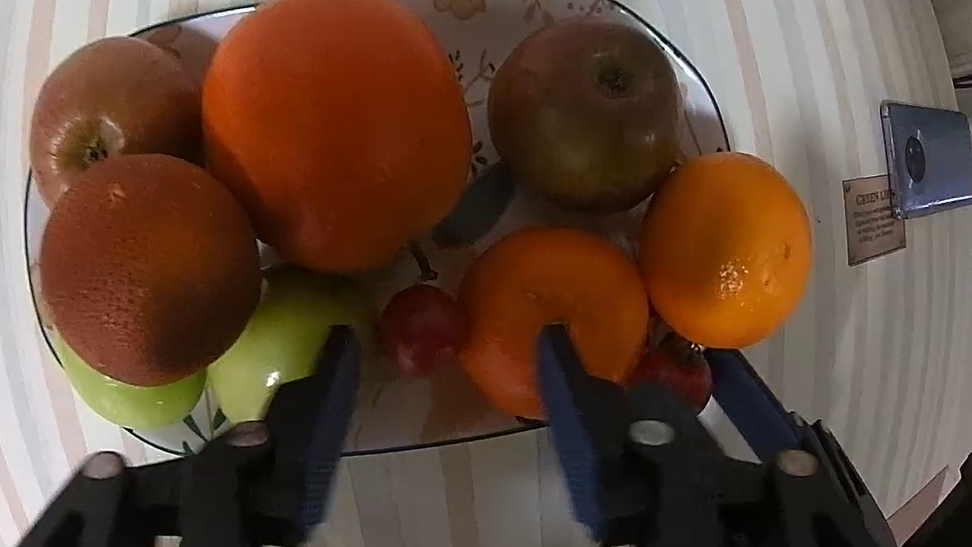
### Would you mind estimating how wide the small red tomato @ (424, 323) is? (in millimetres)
24

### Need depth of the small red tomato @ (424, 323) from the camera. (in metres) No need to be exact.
0.14

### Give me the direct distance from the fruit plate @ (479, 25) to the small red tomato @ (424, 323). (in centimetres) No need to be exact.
11

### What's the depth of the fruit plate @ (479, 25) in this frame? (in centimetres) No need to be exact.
17

